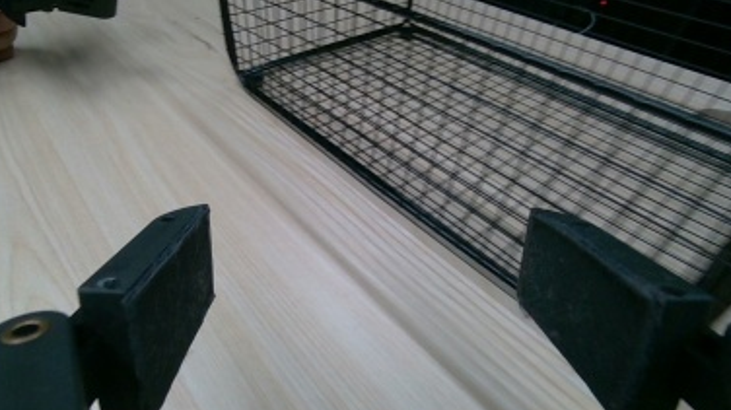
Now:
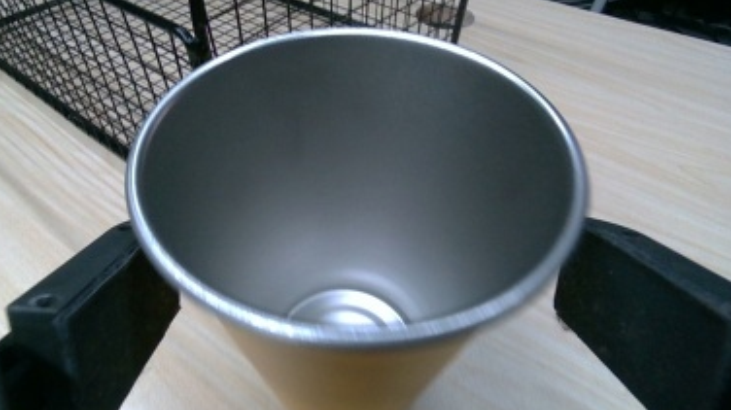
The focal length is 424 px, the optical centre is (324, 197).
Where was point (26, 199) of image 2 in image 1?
[344, 267]
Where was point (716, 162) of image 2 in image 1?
out of view
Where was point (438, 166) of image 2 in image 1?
out of view
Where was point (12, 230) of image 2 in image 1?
[343, 303]
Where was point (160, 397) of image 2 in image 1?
out of view
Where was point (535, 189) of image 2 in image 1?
out of view
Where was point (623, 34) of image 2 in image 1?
out of view
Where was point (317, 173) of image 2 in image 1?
out of view
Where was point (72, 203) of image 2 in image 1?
[397, 282]
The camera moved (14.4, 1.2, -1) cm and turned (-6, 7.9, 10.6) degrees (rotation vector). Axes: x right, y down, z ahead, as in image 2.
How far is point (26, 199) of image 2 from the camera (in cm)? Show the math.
Match in image 1: (344, 267)
Lens distortion: small
Corrected for the turn = (344, 267) rotated by (6, -7.9, -10.6) degrees = (294, 223)
Disparity in x = 294 - 26 = 268 px
Pixels from centre = 294 - 324 = -30 px
Depth = (focal length · move right - pixels from centre · move ahead) / disparity = (424 · 14.4 - (-30) · (-1)) / 268 = (6105.6 - 30) / 268 = 6075.6 / 268 = 22.7 cm
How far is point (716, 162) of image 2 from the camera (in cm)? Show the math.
Match in image 1: out of view, so can't triangulate
Estimated depth ≈ 23.5 cm
